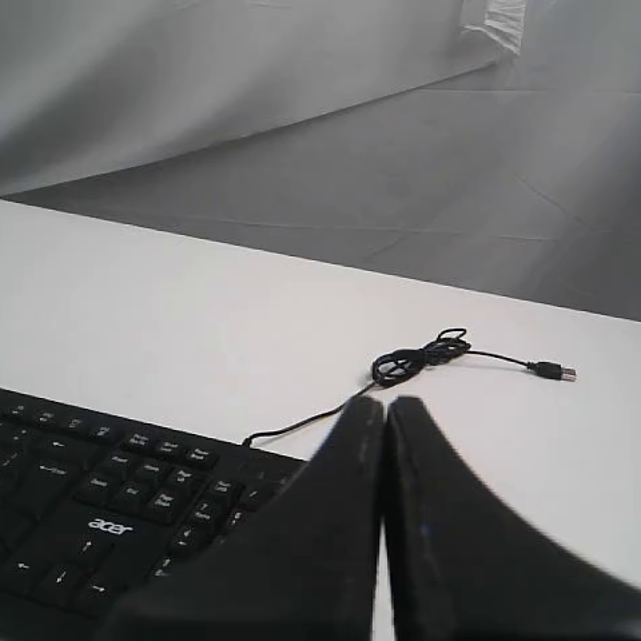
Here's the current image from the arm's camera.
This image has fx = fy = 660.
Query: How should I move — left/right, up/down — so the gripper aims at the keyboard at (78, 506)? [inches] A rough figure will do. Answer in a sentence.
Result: Jog 6 inches left and 6 inches down.
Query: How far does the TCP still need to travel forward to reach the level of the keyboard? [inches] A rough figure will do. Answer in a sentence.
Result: The keyboard is 7 inches ahead.
